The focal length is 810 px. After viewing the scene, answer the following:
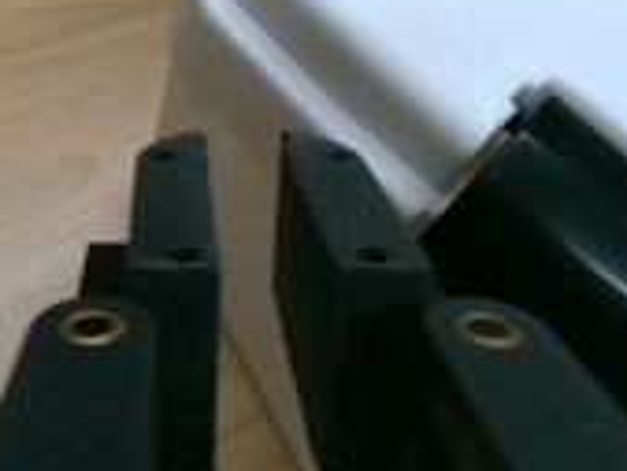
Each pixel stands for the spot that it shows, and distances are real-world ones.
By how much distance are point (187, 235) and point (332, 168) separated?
19mm

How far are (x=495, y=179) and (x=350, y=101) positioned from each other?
0.068 feet

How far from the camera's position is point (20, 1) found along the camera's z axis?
0.275m

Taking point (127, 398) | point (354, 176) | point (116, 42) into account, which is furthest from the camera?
point (116, 42)

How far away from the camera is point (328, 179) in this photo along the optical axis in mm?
90

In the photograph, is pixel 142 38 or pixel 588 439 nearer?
pixel 588 439

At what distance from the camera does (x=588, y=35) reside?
0.122 metres

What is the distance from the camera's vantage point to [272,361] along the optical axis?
21.9 cm

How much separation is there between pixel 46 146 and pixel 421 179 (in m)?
0.186

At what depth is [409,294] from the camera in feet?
0.255

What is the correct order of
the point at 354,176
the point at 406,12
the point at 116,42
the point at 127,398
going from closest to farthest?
the point at 127,398 < the point at 354,176 < the point at 406,12 < the point at 116,42

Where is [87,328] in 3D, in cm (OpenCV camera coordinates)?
(-2.0, 0.8, 7.1)

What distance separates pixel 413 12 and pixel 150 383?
7.4 cm

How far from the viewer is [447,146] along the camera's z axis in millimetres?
96

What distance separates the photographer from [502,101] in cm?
11.2

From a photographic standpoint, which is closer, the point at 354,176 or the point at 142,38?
the point at 354,176

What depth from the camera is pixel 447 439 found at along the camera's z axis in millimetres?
70

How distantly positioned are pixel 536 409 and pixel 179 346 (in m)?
0.032

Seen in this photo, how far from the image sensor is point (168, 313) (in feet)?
0.252

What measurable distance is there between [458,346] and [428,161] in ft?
0.103

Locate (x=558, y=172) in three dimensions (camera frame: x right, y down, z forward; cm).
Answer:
(2.6, -0.7, 9.4)

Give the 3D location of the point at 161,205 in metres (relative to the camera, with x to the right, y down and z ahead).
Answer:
(-0.017, -0.003, 0.087)

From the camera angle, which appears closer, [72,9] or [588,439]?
[588,439]
